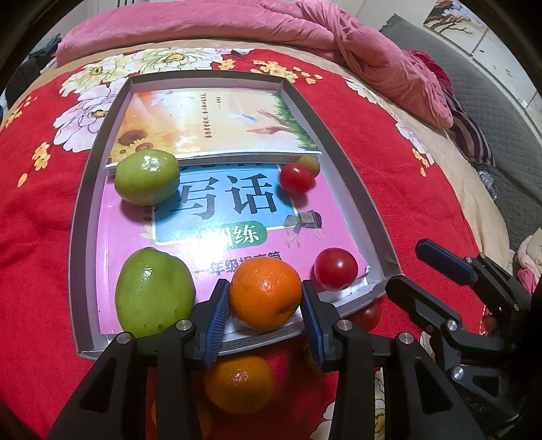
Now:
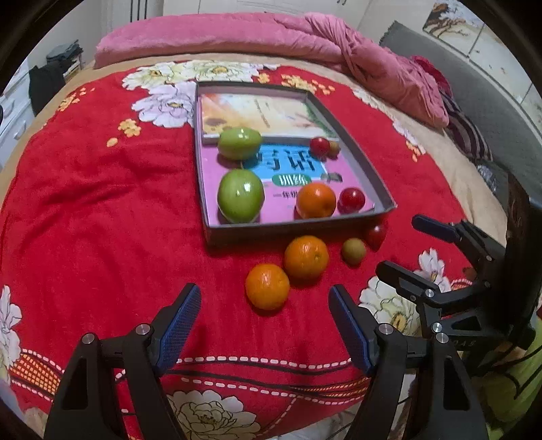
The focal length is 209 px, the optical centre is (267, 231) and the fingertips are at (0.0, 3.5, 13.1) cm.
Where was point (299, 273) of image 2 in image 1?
[229, 411]
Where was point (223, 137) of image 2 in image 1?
[118, 173]
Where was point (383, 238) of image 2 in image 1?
[377, 321]
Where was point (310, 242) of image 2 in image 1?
[247, 371]
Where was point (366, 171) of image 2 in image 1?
[361, 207]
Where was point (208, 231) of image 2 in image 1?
[81, 359]
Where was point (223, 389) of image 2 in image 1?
out of view
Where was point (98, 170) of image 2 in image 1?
[5, 224]
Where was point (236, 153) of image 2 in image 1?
[141, 196]
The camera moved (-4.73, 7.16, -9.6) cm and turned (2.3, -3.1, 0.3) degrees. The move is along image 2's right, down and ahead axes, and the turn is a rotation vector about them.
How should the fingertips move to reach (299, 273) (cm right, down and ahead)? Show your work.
Match in image 1: (229, 411)
Lens distortion: too large to triangulate
Estimated depth ~ 18.2 cm
Right of the camera = (x - centre x) * depth / focal length = (299 - 267) * 18.2 / 209 = 2.8 cm
Down from the camera = (y - centre y) * depth / focal length = (273 - 231) * 18.2 / 209 = 3.7 cm
Offset = (right, down, depth) - fingertips = (2.8, 3.7, 18.2) - (0.0, 3.5, 13.1) = (2.8, 0.2, 5.1) cm
Between the fingers? no
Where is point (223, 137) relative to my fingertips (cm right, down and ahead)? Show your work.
Match in image 1: (118, 173)
Lens distortion: too large to triangulate
Estimated depth ~ 21.6 cm
Right of the camera ~ -5.0 cm
Down from the camera ~ -10.6 cm
Offset = (right, down, depth) - fingertips = (-5.0, -10.6, 21.6) - (0.0, 3.5, 13.1) = (-5.0, -14.1, 8.5) cm
Between the fingers? no
